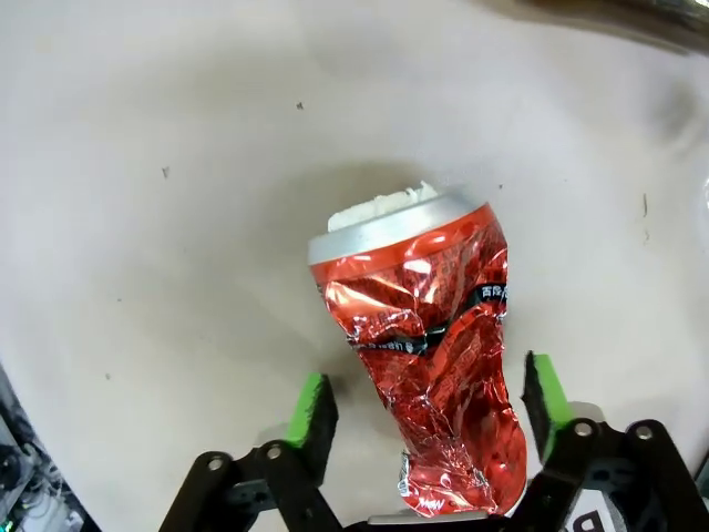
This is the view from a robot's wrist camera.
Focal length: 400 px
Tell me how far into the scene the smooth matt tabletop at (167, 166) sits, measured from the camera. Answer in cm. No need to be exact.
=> approximately 13 cm
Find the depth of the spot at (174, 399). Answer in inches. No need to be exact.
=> approximately 6 in
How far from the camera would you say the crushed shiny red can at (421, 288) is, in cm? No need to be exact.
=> approximately 9 cm
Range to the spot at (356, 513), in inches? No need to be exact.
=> approximately 7 in
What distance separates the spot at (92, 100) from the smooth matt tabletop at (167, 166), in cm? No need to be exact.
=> approximately 4 cm
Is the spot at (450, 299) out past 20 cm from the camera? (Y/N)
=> N
